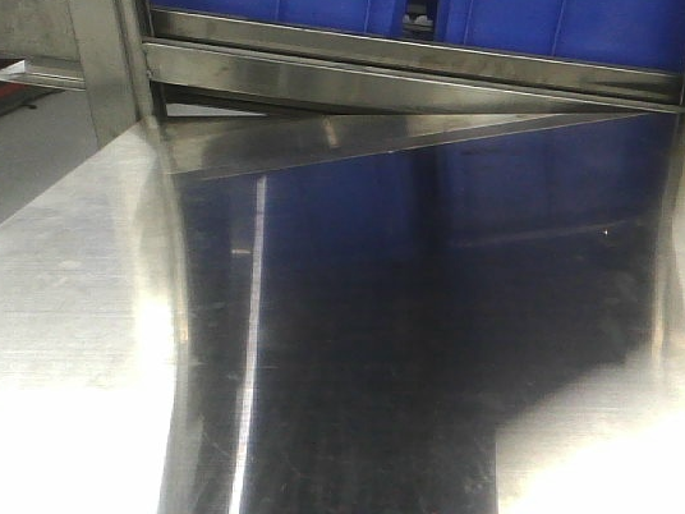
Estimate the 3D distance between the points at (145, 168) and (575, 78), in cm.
47.9
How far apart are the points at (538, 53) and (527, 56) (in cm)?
2.0
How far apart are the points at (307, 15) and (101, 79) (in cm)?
22.9
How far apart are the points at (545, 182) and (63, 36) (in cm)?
57.1
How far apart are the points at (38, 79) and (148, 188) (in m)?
0.19
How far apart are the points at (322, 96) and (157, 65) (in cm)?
17.4
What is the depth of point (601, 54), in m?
0.71
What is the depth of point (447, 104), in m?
0.67
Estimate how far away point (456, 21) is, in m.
0.71
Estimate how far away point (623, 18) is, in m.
0.69
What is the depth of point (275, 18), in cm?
70.9
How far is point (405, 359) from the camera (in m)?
0.29
